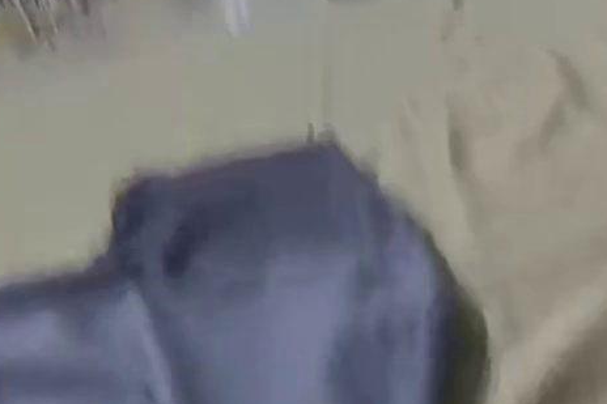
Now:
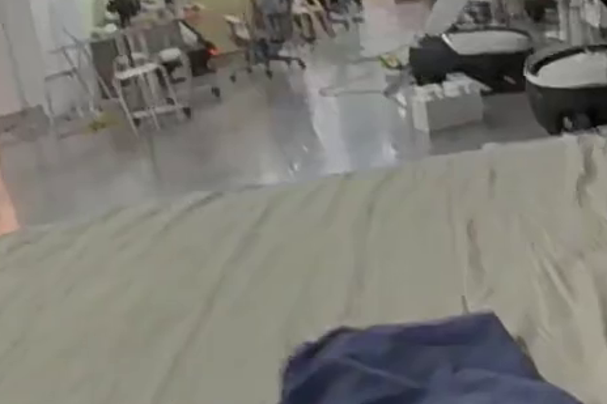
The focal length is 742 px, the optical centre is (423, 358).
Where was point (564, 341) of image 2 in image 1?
[407, 165]
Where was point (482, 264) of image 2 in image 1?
[333, 100]
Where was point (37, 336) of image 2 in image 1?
out of view
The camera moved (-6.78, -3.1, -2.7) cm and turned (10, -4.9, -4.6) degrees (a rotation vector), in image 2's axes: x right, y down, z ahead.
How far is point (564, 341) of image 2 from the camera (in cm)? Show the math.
Match in image 1: (407, 165)
Lens distortion: small
With the camera's turn undone = (407, 165) rotated by (-10, 4.9, 4.6) degrees = (480, 300)
Shift in x = 480 − 564 = -84 px
Pixels from centre = 480 − 423 = 57 px
Depth = (focal length × move right − pixels from centre × move ahead) / shift = (742 × (-6.78) − 57 × (-2.7)) / (-84) = (-5030.76 − (-153.9)) / (-84) = -4876.86 / (-84) = 58.1 cm
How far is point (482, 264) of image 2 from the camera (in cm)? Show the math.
Match in image 1: (333, 100)
Lens distortion: too large to triangulate
Estimated depth ≈ 72.8 cm
